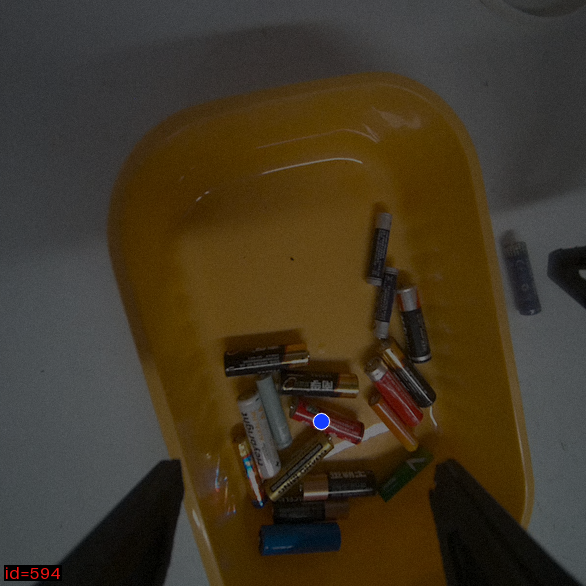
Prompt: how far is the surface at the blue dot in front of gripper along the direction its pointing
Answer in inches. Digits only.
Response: 3.2

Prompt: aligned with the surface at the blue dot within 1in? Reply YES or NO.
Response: NO.

